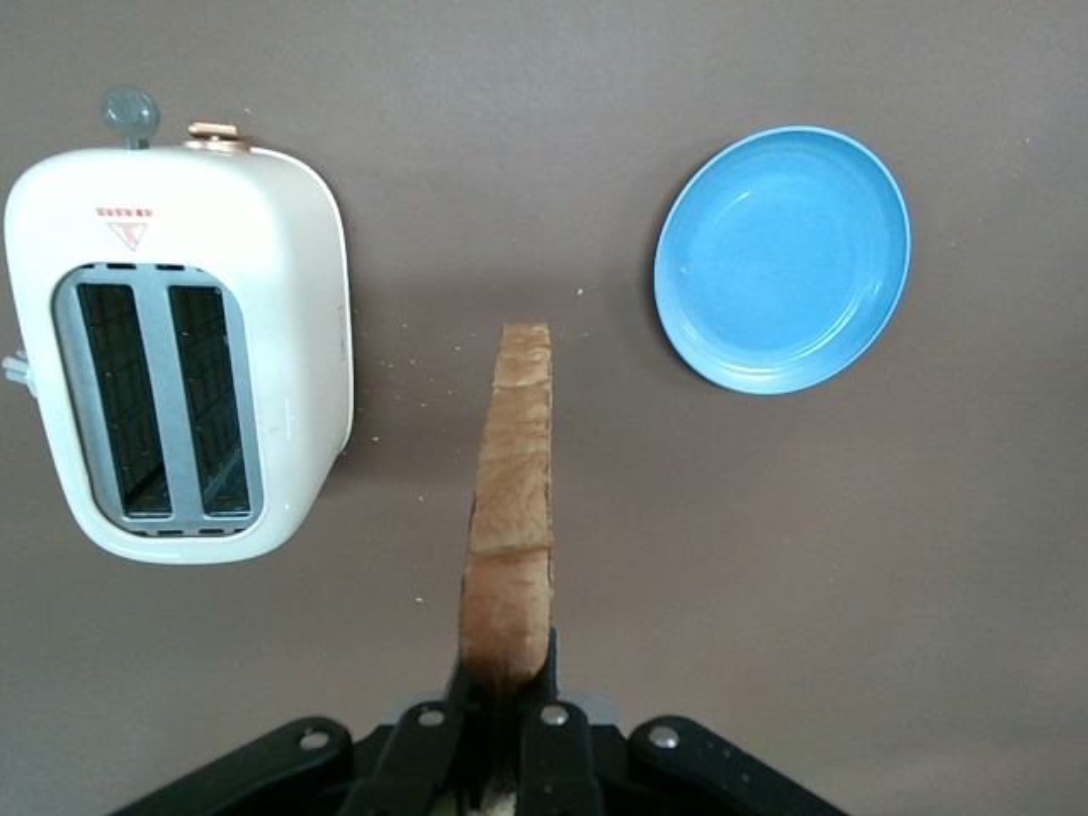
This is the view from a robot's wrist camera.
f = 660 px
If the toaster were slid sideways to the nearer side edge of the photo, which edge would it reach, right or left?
left
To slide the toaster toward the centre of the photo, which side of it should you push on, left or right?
left
